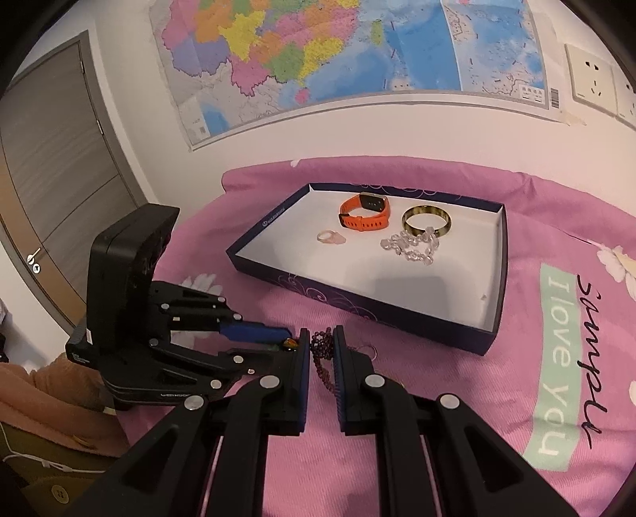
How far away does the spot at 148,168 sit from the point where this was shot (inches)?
About 38.1 in
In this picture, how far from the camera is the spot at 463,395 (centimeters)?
About 13.2 cm
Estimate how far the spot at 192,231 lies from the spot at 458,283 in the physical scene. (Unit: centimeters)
About 48.3 cm
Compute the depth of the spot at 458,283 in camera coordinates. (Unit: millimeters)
About 201 mm
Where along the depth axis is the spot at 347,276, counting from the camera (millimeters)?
About 247 mm
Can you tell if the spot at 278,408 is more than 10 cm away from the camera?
No
